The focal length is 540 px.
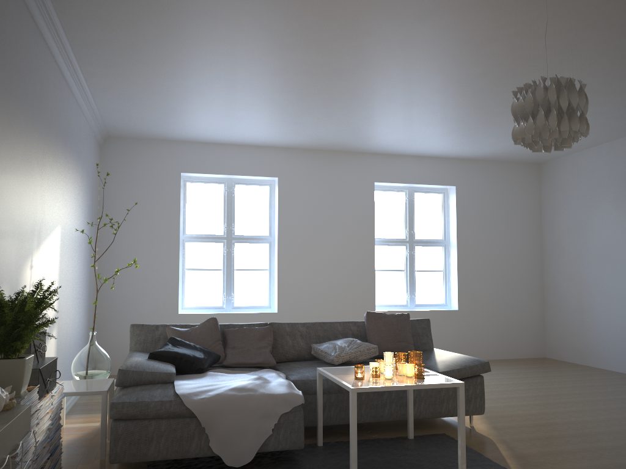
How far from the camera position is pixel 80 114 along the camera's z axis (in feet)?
16.5

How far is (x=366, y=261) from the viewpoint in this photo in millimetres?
7129

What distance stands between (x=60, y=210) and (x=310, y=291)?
3.41m

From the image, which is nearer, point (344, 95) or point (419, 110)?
point (344, 95)

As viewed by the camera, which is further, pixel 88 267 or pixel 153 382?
pixel 88 267

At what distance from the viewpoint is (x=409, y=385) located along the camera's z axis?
118 inches

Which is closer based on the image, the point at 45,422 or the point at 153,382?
the point at 45,422

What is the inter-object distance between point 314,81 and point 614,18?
7.37 feet

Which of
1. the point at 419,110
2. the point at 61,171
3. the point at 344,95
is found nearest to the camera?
the point at 61,171

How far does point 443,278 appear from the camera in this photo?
7667mm

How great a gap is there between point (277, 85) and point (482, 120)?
236cm

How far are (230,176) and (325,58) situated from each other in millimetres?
2974

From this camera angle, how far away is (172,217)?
21.5ft

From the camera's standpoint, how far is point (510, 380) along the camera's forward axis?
5926 millimetres

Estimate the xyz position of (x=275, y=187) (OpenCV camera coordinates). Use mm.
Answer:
(-490, -729, 7067)

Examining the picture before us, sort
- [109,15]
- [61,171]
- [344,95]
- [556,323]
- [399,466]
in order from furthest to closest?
1. [556,323]
2. [344,95]
3. [61,171]
4. [109,15]
5. [399,466]

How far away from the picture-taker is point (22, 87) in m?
3.11

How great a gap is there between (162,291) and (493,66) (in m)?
4.36

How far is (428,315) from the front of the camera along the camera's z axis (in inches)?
287

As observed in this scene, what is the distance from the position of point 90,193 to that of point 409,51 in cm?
360

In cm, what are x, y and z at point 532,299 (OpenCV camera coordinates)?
(312, 80, 771)

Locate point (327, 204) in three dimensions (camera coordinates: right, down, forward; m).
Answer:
(0.19, -0.50, 7.05)

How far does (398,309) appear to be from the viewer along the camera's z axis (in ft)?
24.2
